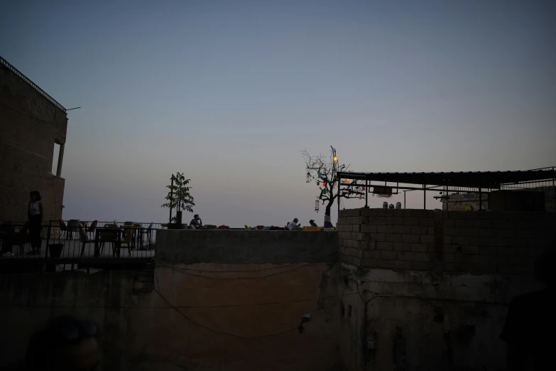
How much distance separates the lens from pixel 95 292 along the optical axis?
10.0 m

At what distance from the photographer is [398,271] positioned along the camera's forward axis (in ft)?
27.8

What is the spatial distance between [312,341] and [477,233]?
494 cm

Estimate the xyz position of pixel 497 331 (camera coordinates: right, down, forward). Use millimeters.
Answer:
(4680, 3113, 8055)

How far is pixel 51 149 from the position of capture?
66.5ft

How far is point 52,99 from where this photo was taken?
2102 cm

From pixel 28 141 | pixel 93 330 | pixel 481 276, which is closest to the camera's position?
pixel 481 276

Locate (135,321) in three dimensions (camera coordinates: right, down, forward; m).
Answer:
(-3.78, 3.60, 10.00)

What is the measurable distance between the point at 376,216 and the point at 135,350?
711cm

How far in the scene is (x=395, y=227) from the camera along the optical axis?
8656 millimetres

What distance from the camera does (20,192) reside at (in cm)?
1758

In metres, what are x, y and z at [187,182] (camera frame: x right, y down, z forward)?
(-5.69, -0.20, 23.62)

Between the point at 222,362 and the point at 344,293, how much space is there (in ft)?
12.0

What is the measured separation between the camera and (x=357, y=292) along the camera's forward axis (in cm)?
883

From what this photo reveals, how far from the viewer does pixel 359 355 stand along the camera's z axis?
27.6 feet

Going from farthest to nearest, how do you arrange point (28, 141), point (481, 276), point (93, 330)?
point (28, 141) > point (93, 330) > point (481, 276)

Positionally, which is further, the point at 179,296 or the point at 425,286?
the point at 179,296

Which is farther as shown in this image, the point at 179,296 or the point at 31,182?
the point at 31,182

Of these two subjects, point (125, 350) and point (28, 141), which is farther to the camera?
point (28, 141)

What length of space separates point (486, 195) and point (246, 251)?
13385 millimetres

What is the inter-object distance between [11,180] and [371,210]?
16.3 m

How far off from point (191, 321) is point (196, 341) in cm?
53

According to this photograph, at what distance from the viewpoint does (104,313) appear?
32.9ft
